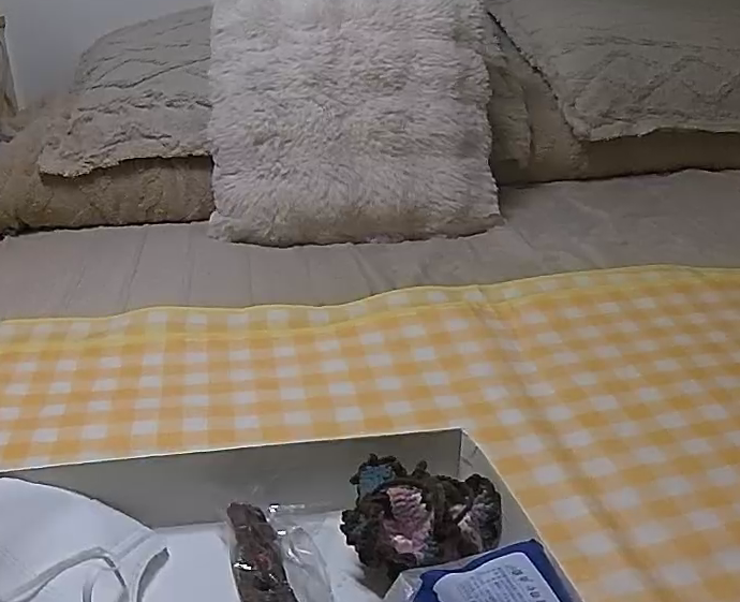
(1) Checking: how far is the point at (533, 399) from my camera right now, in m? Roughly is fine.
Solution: 0.61m.
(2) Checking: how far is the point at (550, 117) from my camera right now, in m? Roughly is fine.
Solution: 1.16m.
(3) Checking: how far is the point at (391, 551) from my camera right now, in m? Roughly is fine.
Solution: 0.38m.
